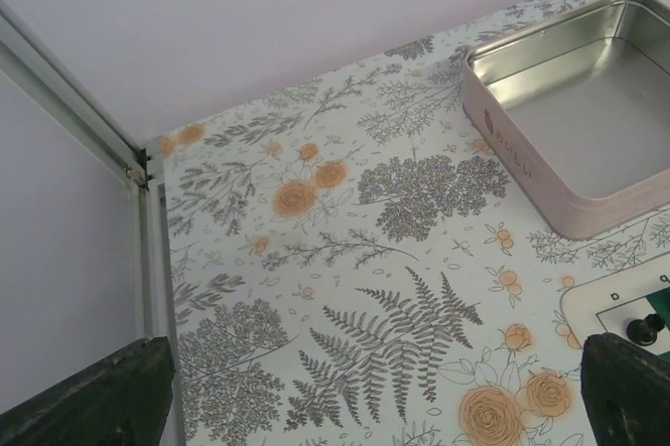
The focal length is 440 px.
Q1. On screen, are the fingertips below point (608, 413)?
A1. No.

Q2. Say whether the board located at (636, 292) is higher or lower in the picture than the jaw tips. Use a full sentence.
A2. In the picture, the board located at (636, 292) appears higher than the jaw tips.

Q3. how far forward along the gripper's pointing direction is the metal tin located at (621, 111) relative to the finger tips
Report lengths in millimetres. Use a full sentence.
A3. In the pointing direction, the distance still to close between the jaws and the metal tin is 323 mm.

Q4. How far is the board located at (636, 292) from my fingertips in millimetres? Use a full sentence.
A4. From the fingertips, the distance to the board comes to 284 mm.

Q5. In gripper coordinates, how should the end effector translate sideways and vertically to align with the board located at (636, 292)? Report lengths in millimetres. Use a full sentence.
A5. Move the gripper 186 mm to the right and 114 mm down.

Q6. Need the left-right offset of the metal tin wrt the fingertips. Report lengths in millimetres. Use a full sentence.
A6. The lateral move that lines the hand up with the metal tin is 225 mm to the right.

